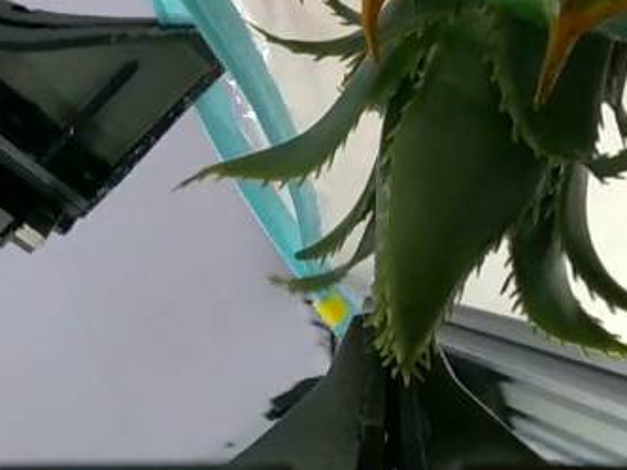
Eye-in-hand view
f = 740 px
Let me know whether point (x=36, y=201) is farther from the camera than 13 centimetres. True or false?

true

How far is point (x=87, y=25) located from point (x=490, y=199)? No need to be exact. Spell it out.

twenty centimetres

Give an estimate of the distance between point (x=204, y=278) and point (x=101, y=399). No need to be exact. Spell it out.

eighteen centimetres

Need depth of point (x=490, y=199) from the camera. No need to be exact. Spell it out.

eleven centimetres

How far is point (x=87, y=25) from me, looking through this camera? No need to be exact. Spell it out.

twenty-seven centimetres

